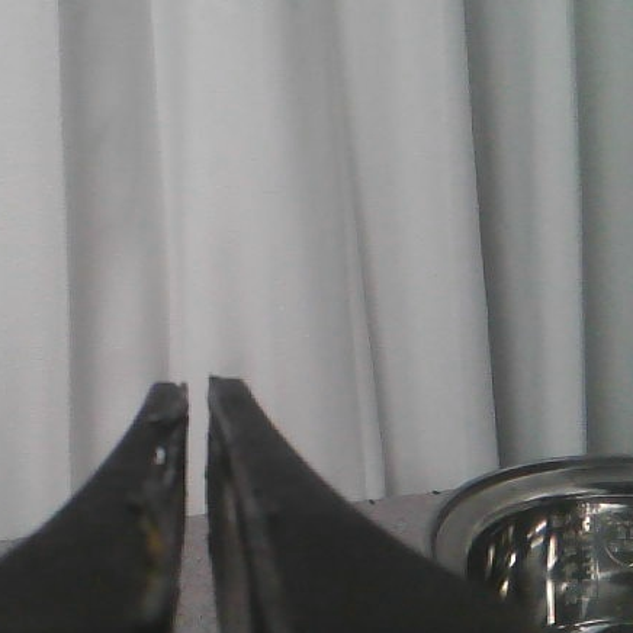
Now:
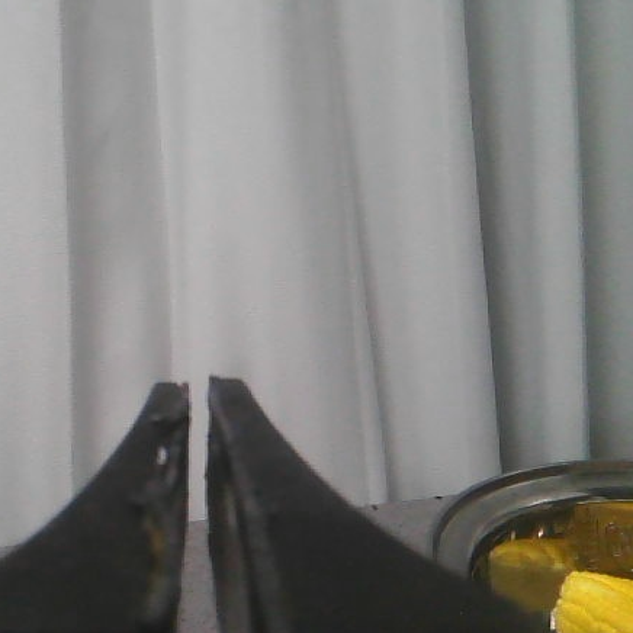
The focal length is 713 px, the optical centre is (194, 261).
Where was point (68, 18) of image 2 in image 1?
[68, 13]
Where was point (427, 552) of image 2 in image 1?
[425, 548]
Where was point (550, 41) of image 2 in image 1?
[550, 38]
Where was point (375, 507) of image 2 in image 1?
[372, 502]
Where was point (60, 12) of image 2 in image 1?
[59, 7]
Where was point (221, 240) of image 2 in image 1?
[220, 236]
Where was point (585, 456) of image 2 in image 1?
[583, 452]
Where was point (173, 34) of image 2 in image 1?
[173, 29]
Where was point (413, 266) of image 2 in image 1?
[411, 263]
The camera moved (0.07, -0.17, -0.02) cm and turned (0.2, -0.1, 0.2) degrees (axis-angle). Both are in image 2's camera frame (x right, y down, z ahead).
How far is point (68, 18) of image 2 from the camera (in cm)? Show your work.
In image 1: (68, 13)
Lens distortion: small
With the camera's turn undone = (68, 13) rotated by (-0.2, 0.1, -0.2) degrees = (69, 16)
Parallax in y = 16 - 18 = -2 px, too small to triangulate
Estimated depth: about 62.4 cm
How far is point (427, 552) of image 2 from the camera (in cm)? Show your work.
In image 1: (425, 548)
Lens distortion: small
With the camera's turn undone = (425, 548) rotated by (-0.2, 0.1, -0.2) degrees = (428, 550)
Parallax in y = 550 - 552 = -2 px, too small to triangulate
Estimated depth: about 32.8 cm
